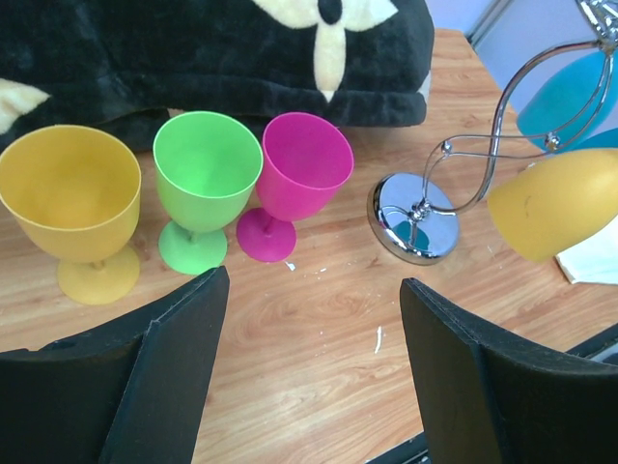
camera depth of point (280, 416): 37.8 cm
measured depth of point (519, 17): 84.0 cm
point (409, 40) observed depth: 42.9 cm
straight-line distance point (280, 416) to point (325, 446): 5.6 cm
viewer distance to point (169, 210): 30.5 cm
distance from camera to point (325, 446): 38.0 cm
